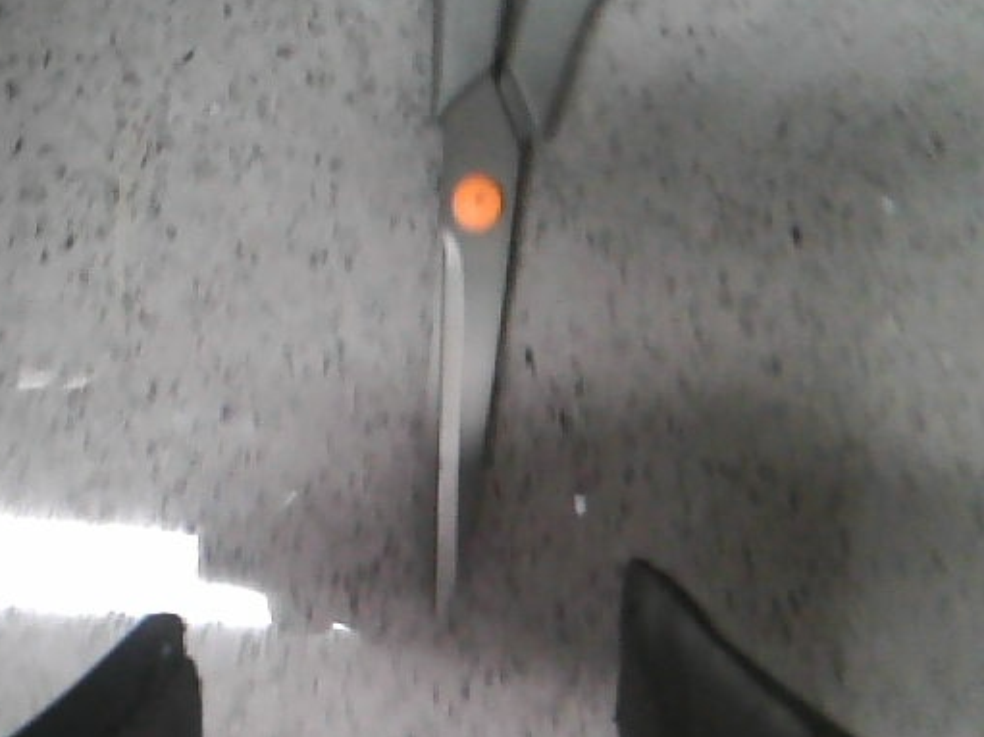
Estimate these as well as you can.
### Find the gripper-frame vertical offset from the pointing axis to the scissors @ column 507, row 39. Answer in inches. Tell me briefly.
It's 2.9 inches up in the gripper's frame.

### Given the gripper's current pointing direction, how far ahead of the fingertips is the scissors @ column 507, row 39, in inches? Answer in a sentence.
The gripper's remaining advance to be level with the scissors @ column 507, row 39 is 4.1 inches.

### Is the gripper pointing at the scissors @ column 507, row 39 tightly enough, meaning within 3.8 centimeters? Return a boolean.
false

